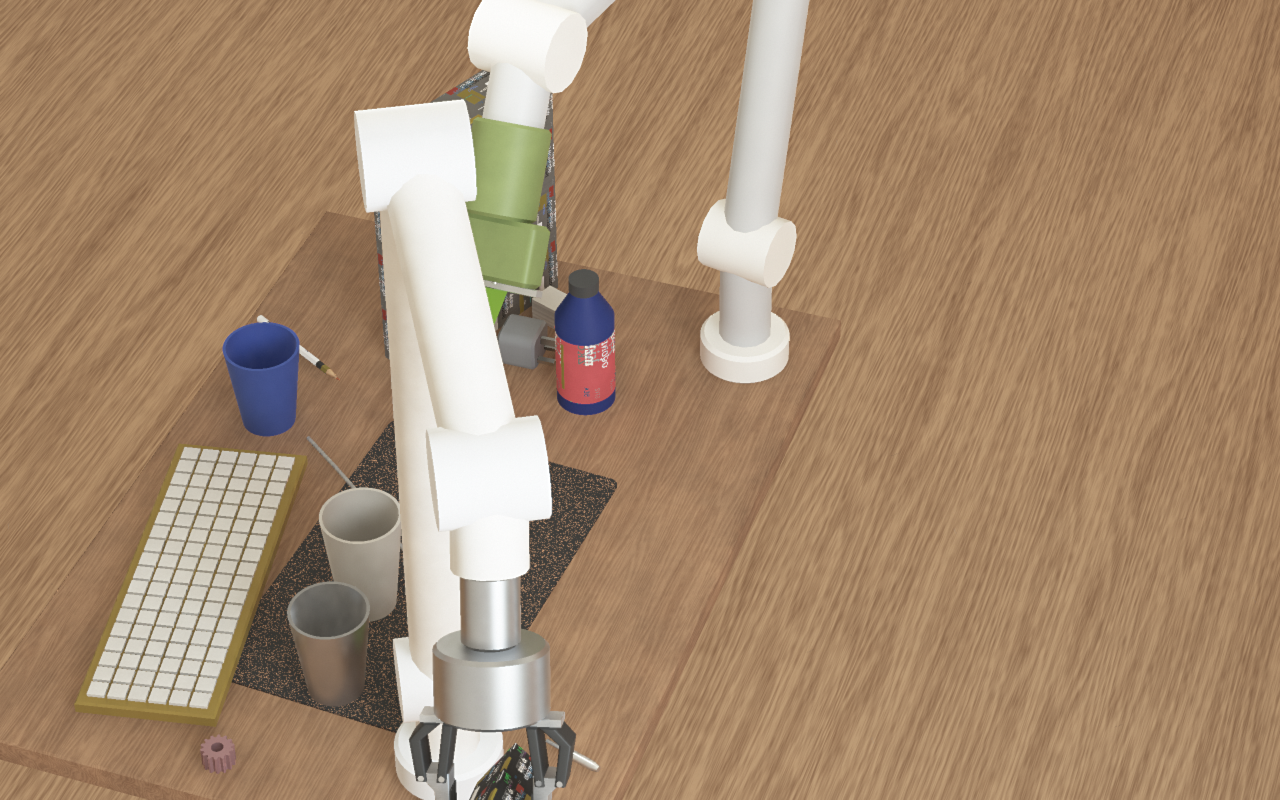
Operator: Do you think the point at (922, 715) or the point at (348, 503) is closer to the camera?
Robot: The point at (348, 503).
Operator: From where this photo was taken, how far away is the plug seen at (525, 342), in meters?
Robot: 3.06 m.
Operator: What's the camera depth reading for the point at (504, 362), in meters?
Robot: 3.09 m.
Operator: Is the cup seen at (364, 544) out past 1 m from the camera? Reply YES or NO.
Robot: YES.
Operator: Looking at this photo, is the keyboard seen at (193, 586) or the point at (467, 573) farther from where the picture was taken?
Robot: The keyboard seen at (193, 586).
